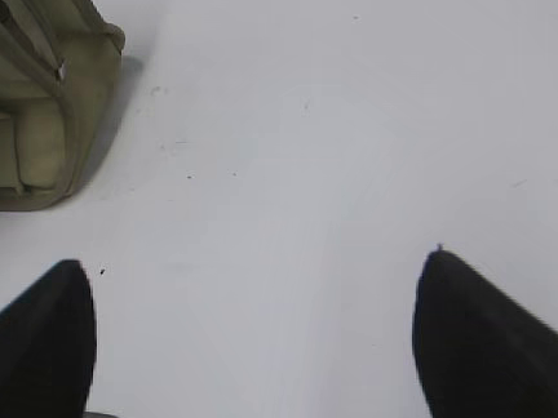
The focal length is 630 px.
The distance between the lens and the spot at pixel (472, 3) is 47.1 cm.
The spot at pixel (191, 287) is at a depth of 37.9 cm.
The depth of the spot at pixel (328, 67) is 45.7 cm.
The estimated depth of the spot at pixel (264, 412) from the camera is 33.6 cm.
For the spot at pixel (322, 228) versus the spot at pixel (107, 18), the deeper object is the spot at pixel (107, 18).
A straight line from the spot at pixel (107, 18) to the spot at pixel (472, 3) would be 29.0 cm long.
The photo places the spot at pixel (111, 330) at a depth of 37.1 cm.
